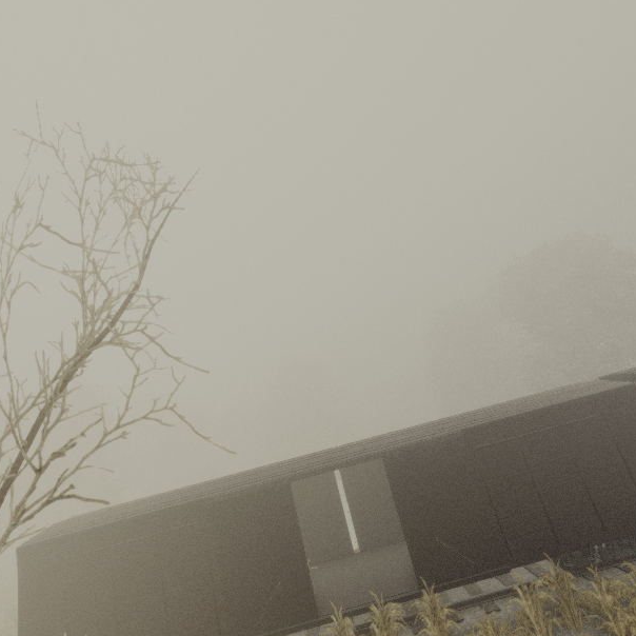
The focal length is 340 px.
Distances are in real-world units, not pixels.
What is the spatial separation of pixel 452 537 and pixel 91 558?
32.9 feet

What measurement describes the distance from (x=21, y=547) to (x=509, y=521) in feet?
44.8

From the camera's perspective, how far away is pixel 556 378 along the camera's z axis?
35.0 m

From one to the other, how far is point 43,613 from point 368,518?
990 cm

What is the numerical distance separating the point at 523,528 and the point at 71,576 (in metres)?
12.5

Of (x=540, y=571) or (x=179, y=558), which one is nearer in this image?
(x=179, y=558)

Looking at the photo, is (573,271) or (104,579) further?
(573,271)

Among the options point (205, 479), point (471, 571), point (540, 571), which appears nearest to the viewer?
point (471, 571)

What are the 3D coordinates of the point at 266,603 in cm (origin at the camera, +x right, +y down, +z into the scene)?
(-136, 762, 876)

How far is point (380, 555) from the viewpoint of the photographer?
1137 centimetres

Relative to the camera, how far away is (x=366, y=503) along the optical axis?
489 inches

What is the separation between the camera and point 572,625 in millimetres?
8066

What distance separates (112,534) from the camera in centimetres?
935

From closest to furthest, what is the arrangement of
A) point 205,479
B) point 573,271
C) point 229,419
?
1. point 573,271
2. point 205,479
3. point 229,419

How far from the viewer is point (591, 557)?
938 centimetres

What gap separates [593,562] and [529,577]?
6.20 feet

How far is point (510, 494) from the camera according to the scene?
940 centimetres

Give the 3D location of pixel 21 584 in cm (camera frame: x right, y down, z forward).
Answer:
(-820, 741, 904)

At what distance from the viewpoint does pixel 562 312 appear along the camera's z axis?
32991 millimetres

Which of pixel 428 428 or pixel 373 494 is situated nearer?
pixel 428 428

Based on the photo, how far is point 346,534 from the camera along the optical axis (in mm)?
12146
